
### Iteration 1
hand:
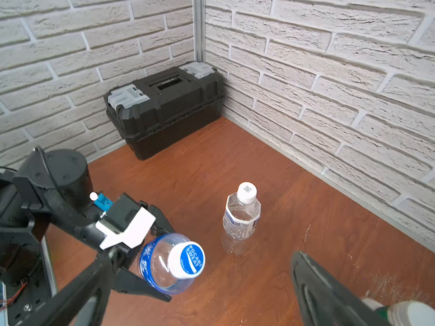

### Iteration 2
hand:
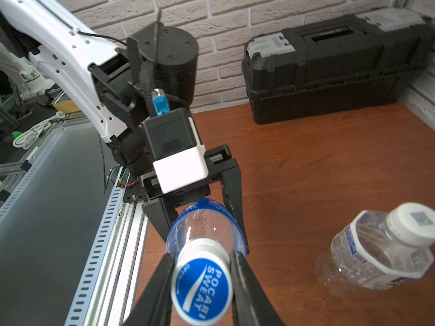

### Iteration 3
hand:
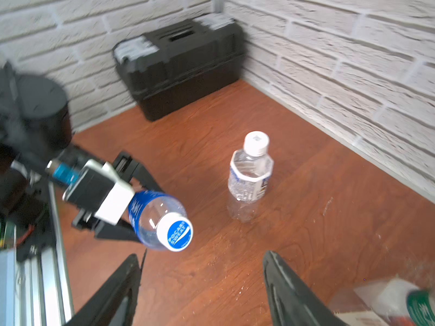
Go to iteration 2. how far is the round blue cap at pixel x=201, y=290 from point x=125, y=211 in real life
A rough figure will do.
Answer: They're about 45 cm apart.
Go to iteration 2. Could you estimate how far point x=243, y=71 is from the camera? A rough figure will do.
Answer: Point x=243, y=71 sits about 60 cm away.
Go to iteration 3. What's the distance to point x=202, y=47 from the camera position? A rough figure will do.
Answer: Approximately 54 cm.
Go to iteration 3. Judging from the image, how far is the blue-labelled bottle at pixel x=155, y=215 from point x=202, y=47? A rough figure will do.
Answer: About 52 cm.
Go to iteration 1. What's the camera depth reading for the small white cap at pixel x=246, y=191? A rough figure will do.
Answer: I'd estimate 30 cm.
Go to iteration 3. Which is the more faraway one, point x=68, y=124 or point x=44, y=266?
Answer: It's point x=44, y=266.
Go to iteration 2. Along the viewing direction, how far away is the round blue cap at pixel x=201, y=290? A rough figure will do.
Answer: Roughly 8 cm.
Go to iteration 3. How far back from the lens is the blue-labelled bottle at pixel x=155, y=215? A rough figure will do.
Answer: Around 17 cm.
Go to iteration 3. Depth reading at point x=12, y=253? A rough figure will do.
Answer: The depth is 36 cm.
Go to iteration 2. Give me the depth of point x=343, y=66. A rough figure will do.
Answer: It's roughly 46 cm from the lens.
